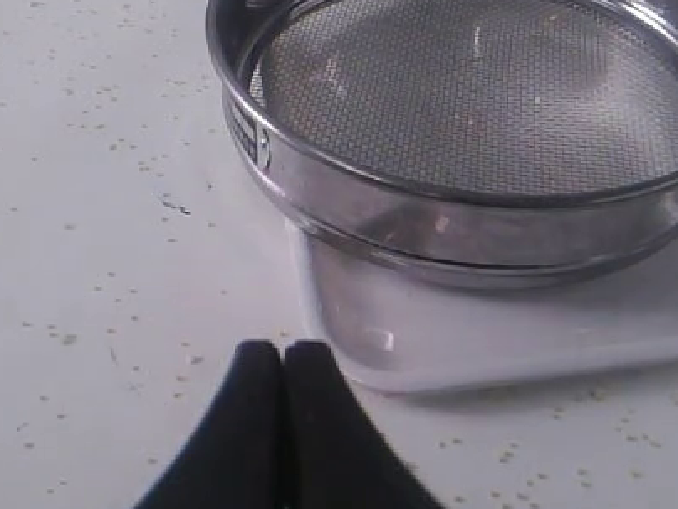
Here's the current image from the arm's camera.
1. How far does point <230, 69> lie from the point of view of this shot (m)? Leave out the unit.
0.290
2. Looking at this photo, what's the depth of point <245, 318> (m)? Leave out the unit.
0.287
3. From the camera, how far is point <301, 150> (m)? Leave out the unit.
0.264
4. Would you say point <658, 405> sits under 0.1 m away from the camera?
no
5. From this vantage point, how far off is point <96, 351> (m)? Leave out the unit.
0.278
